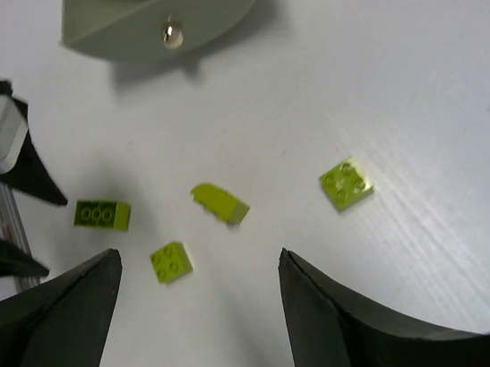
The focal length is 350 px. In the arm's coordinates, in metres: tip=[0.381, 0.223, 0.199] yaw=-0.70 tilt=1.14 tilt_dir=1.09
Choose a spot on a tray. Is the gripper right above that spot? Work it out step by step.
Tray: pixel (116, 30)
Going straight down, the gripper lands at: (293, 276)
Error right in the picture ≈ -0.138 m
Error up in the picture ≈ 0.226 m
Picture right, in the arm's axes = (cos(yaw), sin(yaw)) = (cos(-0.70), sin(-0.70)) = (0.765, -0.644)
Picture up, in the arm's axes = (-sin(yaw), cos(yaw)) = (0.644, 0.765)
Move = error right · picture right + error up · picture up = -0.138 · (0.765, -0.644) + 0.226 · (0.644, 0.765) = (0.040, 0.262) m
New position = tip + move = (0.381, 0.223) + (0.040, 0.262) = (0.421, 0.485) m
Distance to move = √(0.040² + 0.262²) = 0.265 m
Lined up (within 0.02 m)? 0.265 ≥ 0.02, so no
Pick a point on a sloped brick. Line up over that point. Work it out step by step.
Sloped brick: pixel (220, 202)
Going straight down, the gripper lands at: (293, 276)
Error right in the picture ≈ -0.056 m
Error up in the picture ≈ 0.065 m
Picture right, in the arm's axes = (cos(yaw), sin(yaw)) = (cos(-0.70), sin(-0.70)) = (0.765, -0.644)
Picture up, in the arm's axes = (-sin(yaw), cos(yaw)) = (0.644, 0.765)
Move = error right · picture right + error up · picture up = -0.056 · (0.765, -0.644) + 0.065 · (0.644, 0.765) = (-0.001, 0.086) m
New position = tip + move = (0.381, 0.223) + (-0.001, 0.086) = (0.380, 0.309) m
Distance to move = √((-0.001)² + 0.086²) = 0.086 m
Lined up to begin with (within 0.02 m)? 0.086 ≥ 0.02, so no
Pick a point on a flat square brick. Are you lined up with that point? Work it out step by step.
Flat square brick: pixel (346, 183)
Going straight down, the gripper lands at: (293, 276)
Error right in the picture ≈ 0.050 m
Error up in the picture ≈ 0.072 m
Picture right, in the arm's axes = (cos(yaw), sin(yaw)) = (cos(-0.70), sin(-0.70)) = (0.765, -0.644)
Picture up, in the arm's axes = (-sin(yaw), cos(yaw)) = (0.644, 0.765)
Move = error right · picture right + error up · picture up = 0.050 · (0.765, -0.644) + 0.072 · (0.644, 0.765) = (0.085, 0.023) m
New position = tip + move = (0.381, 0.223) + (0.085, 0.023) = (0.466, 0.246) m
Distance to move = √(0.085² + 0.023²) = 0.088 m
Lined up (within 0.02 m)? 0.088 ≥ 0.02, so no
